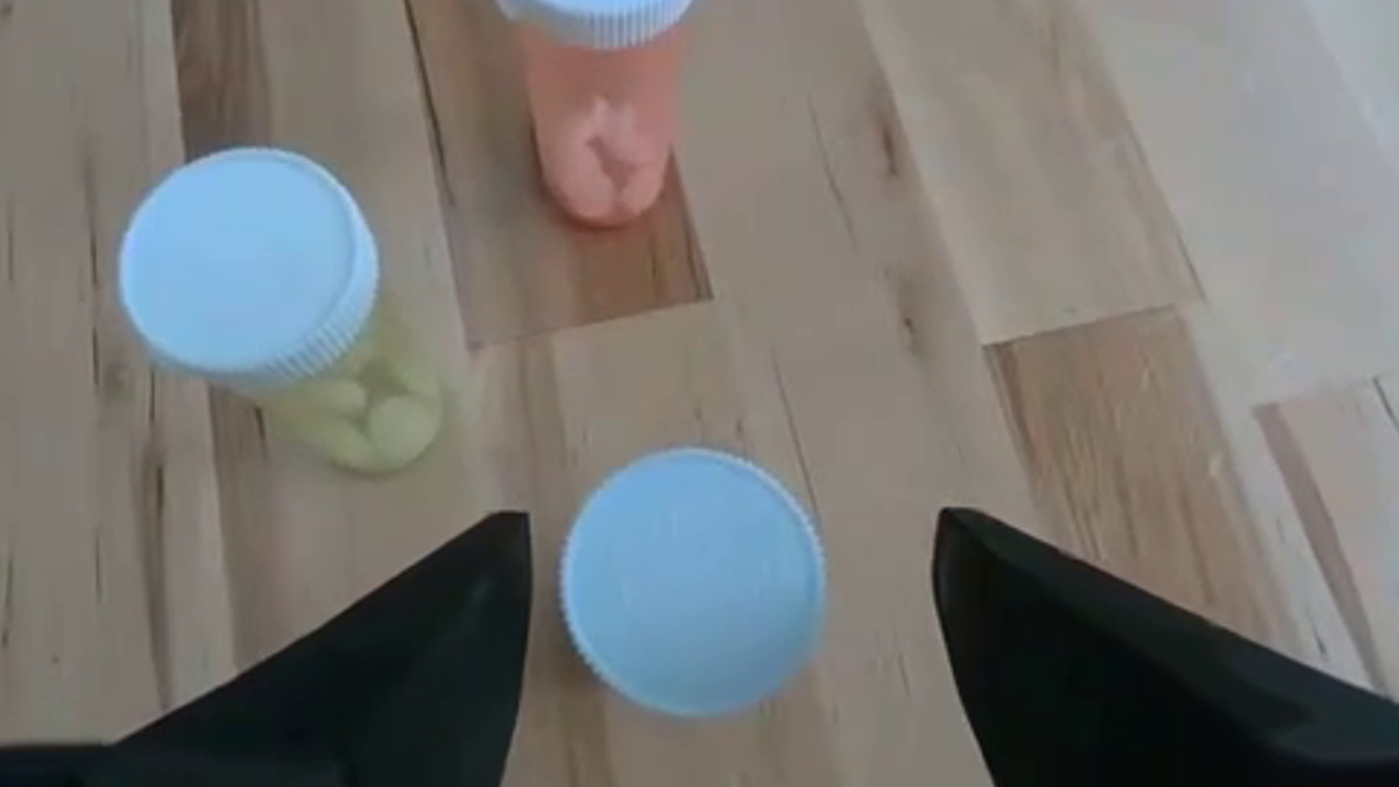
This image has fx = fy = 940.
1. Determine whether the cap is narrower than 0.5 inches.
nope
2. Please tell me the depth of the cap as seen from the camera.
around 3.6 inches
